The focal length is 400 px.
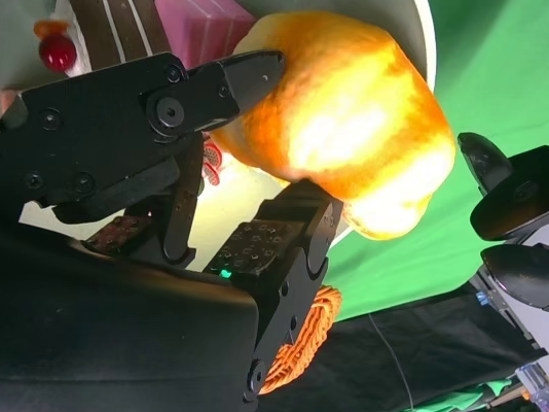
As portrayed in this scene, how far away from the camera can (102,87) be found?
72 millimetres

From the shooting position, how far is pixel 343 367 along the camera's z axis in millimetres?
859

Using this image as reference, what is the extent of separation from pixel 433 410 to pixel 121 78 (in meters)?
0.98

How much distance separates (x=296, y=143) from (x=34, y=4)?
0.13 metres

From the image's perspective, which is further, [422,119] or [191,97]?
[422,119]

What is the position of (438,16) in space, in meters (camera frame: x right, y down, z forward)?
(0.100, -0.116, 0.242)

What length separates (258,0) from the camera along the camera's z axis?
0.620 ft

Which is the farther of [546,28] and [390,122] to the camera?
[546,28]

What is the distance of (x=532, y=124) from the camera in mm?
361

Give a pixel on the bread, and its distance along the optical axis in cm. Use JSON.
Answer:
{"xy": [343, 127], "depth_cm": 11.8}

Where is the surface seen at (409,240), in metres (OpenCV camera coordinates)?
(0.147, 0.037, 0.439)

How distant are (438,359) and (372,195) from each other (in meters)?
0.89

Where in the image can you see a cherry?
(58,53)

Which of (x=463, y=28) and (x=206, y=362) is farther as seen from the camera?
(x=463, y=28)

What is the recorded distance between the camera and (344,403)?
0.81 meters

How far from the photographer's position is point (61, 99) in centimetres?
6.7

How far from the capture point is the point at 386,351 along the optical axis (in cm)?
88.8

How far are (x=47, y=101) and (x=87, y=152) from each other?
0.035 ft

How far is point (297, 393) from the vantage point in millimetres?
815
